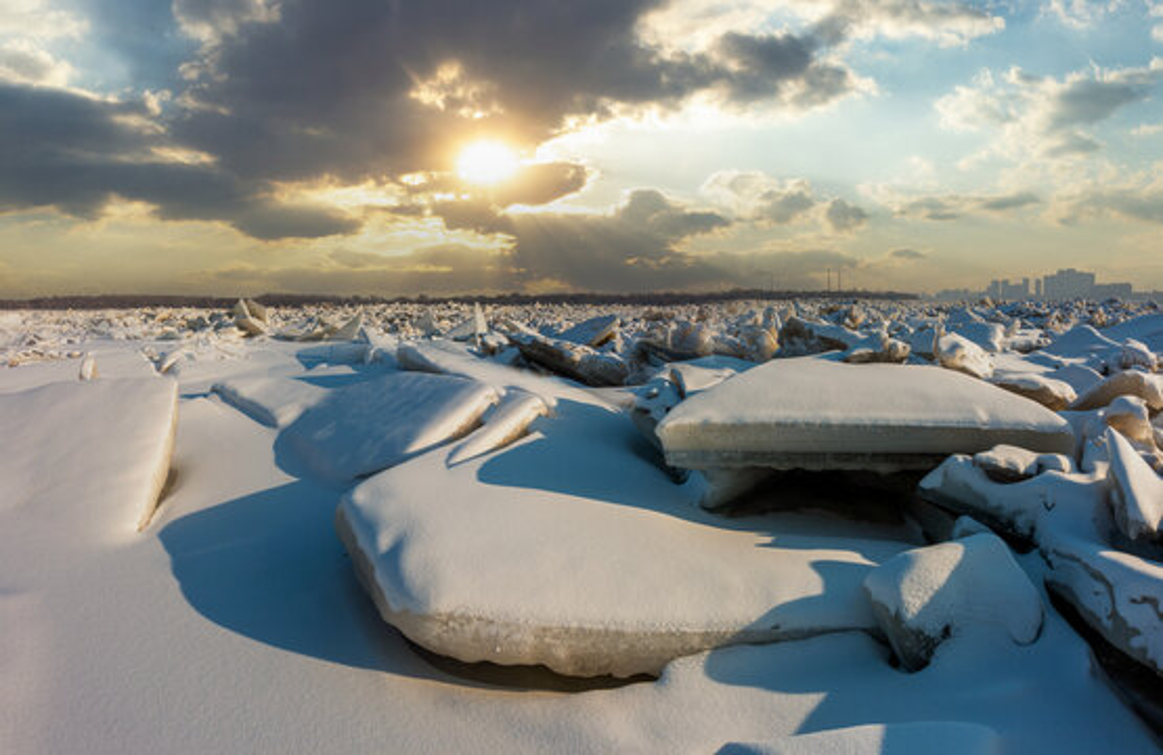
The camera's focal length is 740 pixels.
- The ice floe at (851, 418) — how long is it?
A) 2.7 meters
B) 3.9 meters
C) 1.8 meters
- C) 1.8 meters
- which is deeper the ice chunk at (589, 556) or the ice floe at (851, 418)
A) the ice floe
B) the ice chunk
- A) the ice floe
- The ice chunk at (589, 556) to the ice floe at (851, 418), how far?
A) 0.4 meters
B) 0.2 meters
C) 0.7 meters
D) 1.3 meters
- D) 1.3 meters
